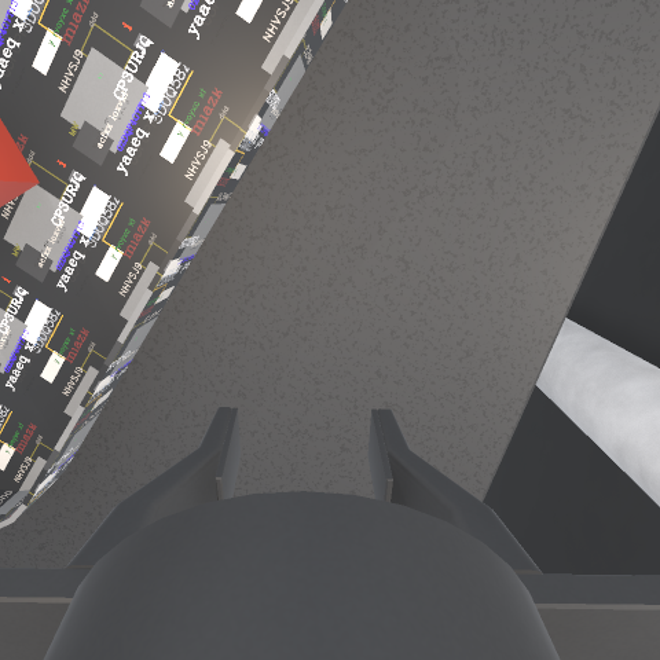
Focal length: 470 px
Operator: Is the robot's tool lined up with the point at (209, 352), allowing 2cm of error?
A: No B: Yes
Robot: A: No
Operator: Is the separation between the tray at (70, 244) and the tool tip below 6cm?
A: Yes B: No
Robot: B: No
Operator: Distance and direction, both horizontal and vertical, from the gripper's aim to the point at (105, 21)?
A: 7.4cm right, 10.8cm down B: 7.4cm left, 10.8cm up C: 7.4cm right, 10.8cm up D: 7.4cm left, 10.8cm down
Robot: B: 7.4cm left, 10.8cm up
